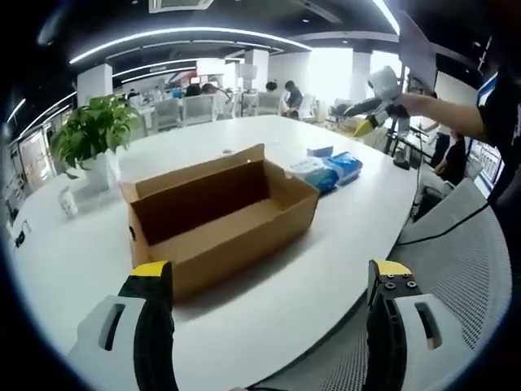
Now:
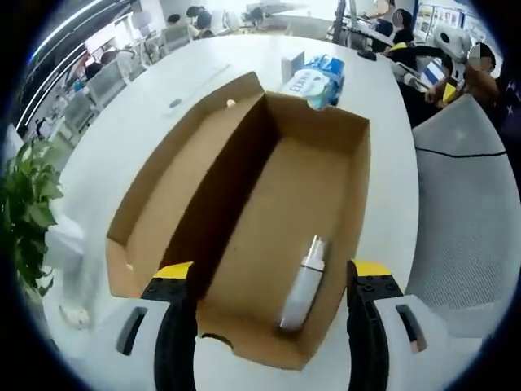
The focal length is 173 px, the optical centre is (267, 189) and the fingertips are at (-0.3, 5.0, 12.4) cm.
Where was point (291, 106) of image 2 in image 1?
[275, 172]
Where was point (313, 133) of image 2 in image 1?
[284, 198]
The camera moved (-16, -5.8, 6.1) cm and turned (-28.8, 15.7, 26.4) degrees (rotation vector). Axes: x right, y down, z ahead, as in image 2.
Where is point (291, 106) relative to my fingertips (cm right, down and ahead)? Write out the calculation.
Same point in image 1: (275, 172)
Lens distortion: small
Without the rotation = (275, 172) rotated by (28.8, -15.7, -26.4) degrees = (190, 81)
Shift in x = 190 − 291 = -101 px
Pixels from centre = 190 − 267 = -77 px
Depth = (focal length × move right − pixels from centre × move ahead) / shift = (173 × (-16) − (-77) × 6.1) / (-101) = (-2768 − (-469.7)) / (-101) = -2298.3 / (-101) = 22.8 cm
Right of the camera ≈ 3.4 cm
Down from the camera ≈ -11.9 cm
Offset = (right, down, depth) − fingertips = (3.4, -11.9, 22.8) − (-0.3, 5.0, 12.4) = (3.7, -16.9, 10.4) cm
Would closing now pinch that exact spot? no
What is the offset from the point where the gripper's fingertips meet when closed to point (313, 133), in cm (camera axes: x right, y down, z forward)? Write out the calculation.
Same point in image 1: (284, 198)
Lens distortion: small
Without the rotation = (284, 198) rotated by (28.8, -15.7, -26.4) degrees = (217, 110)
Shift in x = 217 − 313 = -96 px
Pixels from centre = 217 − 267 = -50 px
Depth = (focal length × move right − pixels from centre × move ahead) / shift = (173 × (-16) − (-50) × 6.1) / (-96) = (-2768 − (-305)) / (-96) = -2463 / (-96) = 25.7 cm
Right of the camera ≈ 7.1 cm
Down from the camera ≈ -8.6 cm
Offset = (right, down, depth) − fingertips = (7.1, -8.6, 25.7) − (-0.3, 5.0, 12.4) = (7.4, -13.6, 13.3) cm
Would closing now pinch that exact spot? no
